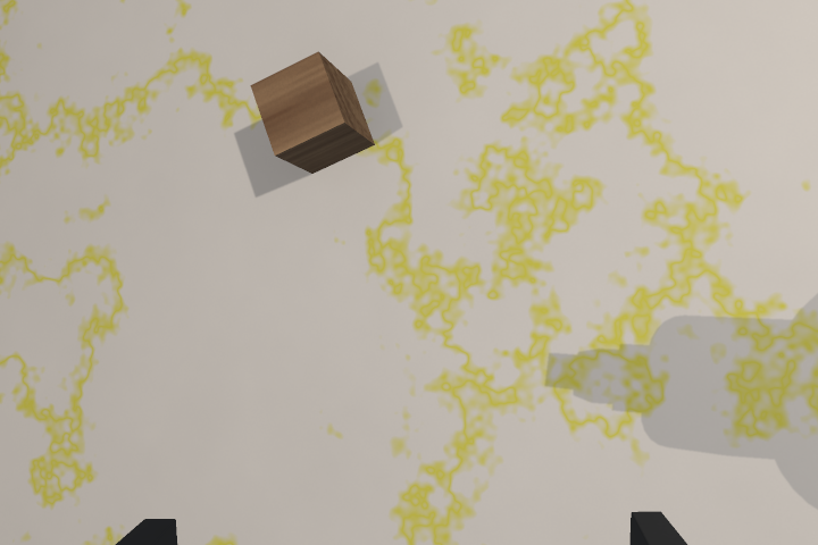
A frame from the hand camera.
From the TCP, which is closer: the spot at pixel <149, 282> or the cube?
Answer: the cube
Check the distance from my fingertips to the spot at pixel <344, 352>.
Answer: 141 mm
